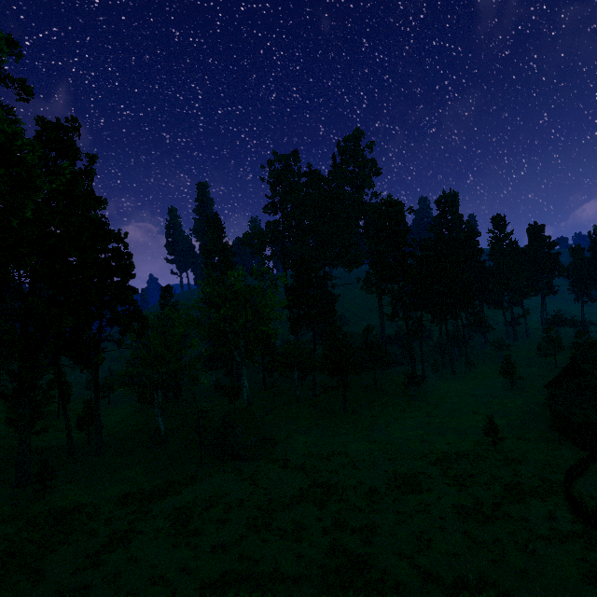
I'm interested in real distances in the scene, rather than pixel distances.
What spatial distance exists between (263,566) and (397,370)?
5220 cm

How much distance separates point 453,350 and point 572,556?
222 feet

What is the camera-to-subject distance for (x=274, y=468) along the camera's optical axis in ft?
105

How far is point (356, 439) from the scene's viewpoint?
126 feet

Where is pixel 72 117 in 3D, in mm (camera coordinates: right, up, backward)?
(-28394, 22774, -37469)

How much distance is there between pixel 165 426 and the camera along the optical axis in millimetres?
45094

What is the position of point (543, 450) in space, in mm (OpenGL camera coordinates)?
(25391, -15718, -30953)

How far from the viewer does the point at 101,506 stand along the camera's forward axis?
1110 inches

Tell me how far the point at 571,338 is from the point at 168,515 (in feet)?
312

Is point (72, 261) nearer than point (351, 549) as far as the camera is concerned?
No

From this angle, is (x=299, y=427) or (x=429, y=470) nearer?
(x=429, y=470)

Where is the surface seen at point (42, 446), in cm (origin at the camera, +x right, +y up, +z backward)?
(-3474, -2006, -4050)

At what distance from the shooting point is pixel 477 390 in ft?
176

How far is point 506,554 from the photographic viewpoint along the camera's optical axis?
18250 mm

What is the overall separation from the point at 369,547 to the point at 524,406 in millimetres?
35547

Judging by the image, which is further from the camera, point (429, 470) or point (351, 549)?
point (429, 470)

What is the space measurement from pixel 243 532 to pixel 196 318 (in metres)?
22.3

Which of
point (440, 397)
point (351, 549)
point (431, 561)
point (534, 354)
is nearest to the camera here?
point (431, 561)

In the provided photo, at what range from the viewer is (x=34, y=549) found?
21.8 meters

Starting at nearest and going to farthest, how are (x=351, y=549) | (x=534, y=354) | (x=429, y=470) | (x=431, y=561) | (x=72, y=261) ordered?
(x=431, y=561), (x=351, y=549), (x=429, y=470), (x=72, y=261), (x=534, y=354)

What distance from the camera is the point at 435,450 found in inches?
1326

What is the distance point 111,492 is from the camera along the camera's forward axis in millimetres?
30500

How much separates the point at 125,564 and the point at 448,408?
43636 millimetres
